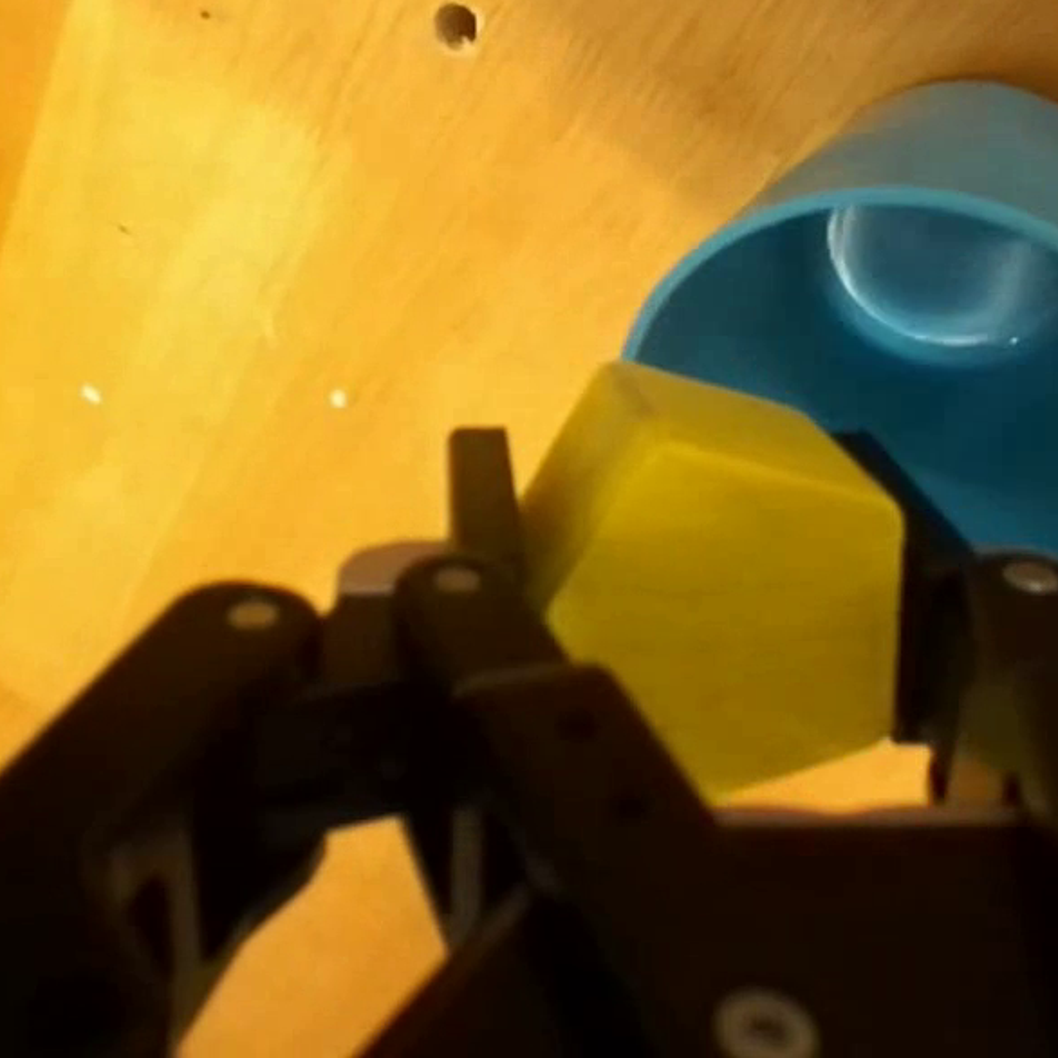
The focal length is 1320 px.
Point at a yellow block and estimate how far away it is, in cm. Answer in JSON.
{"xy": [739, 616], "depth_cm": 13.4}
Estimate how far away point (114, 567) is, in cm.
42.0
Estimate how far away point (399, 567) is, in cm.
13.7
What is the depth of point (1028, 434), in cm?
22.1
